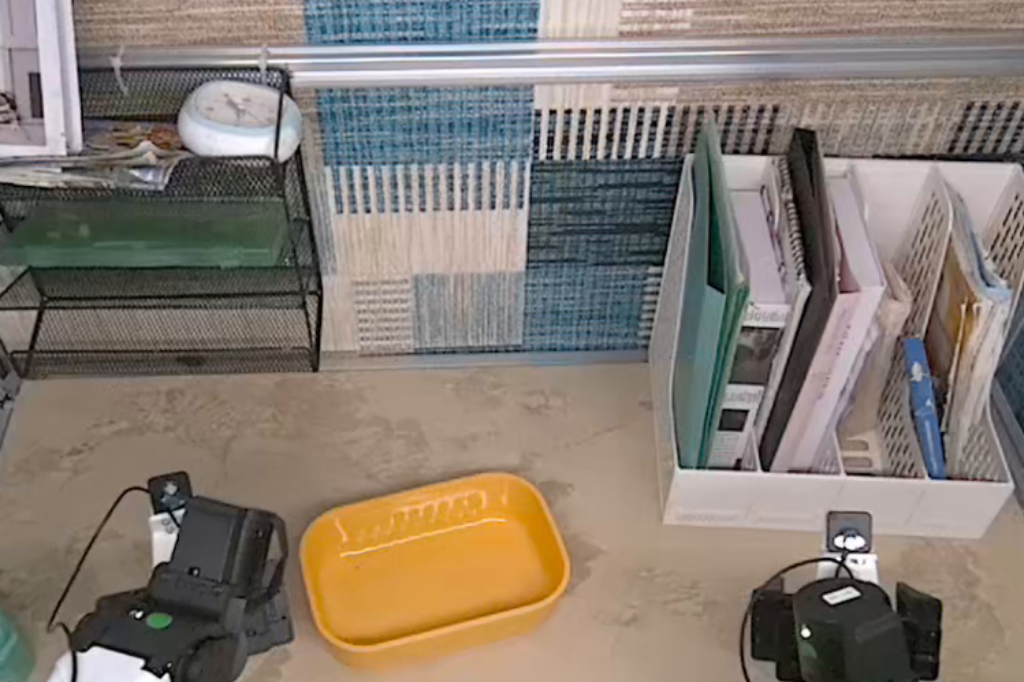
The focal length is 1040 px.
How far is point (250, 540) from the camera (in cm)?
68.8
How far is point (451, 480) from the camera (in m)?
1.06
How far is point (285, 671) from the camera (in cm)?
98.2
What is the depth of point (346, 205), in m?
1.11
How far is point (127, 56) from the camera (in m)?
0.95
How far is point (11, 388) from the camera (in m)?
1.23
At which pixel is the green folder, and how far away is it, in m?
(715, 304), 0.849 m
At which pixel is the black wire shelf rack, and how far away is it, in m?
(69, 254), 0.939 m
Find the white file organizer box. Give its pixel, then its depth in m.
(831, 336), 0.881 m
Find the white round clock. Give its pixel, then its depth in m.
(216, 115), 0.913 m
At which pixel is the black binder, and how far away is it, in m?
(803, 148), 0.970 m
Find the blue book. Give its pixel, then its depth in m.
(924, 397), 0.968 m
